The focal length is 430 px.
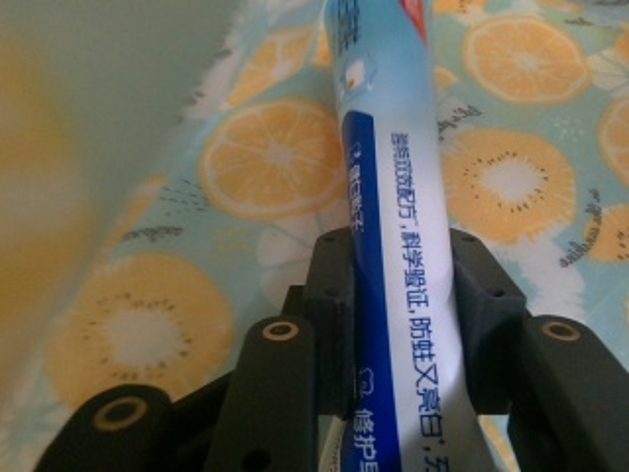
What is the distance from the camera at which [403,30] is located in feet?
0.335

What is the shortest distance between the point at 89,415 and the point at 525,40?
19.2 centimetres

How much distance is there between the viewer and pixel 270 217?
0.133 m

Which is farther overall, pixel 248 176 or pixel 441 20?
pixel 441 20

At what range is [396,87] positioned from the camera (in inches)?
3.79

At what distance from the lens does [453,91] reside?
0.515 ft

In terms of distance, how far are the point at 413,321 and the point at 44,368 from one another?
0.317 feet

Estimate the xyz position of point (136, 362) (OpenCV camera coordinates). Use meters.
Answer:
(-0.045, 0.033, 0.114)

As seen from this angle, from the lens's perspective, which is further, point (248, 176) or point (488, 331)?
point (248, 176)

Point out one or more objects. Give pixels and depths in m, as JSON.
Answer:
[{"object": "white-and-blue tube", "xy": [386, 168], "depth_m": 0.092}]

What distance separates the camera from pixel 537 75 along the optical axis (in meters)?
0.158

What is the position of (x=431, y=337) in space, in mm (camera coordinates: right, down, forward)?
(22, 19, 77)

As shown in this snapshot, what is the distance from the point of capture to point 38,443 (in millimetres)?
106

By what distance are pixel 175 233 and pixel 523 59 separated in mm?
147

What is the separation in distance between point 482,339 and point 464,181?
7.5cm

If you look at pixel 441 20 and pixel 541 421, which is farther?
pixel 441 20

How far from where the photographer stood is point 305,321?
7.5cm

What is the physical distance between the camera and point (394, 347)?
77mm
